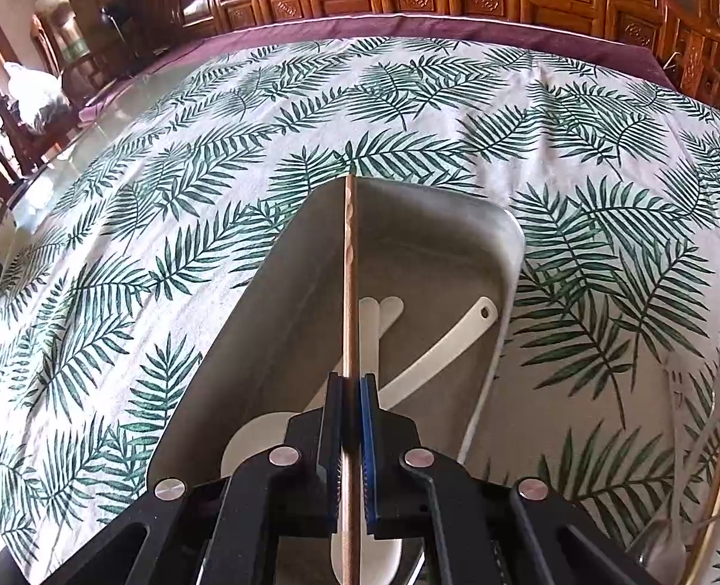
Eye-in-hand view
| estimated depth of the point at (275, 59) | 19.8in. |
| measured distance the point at (221, 256) to the point at (58, 172) | 21.0in. |
| farther from viewpoint the point at (218, 87) vs the point at (572, 177) | The point at (218, 87). |
| the point at (221, 256) distance to camera | 10.5in. |
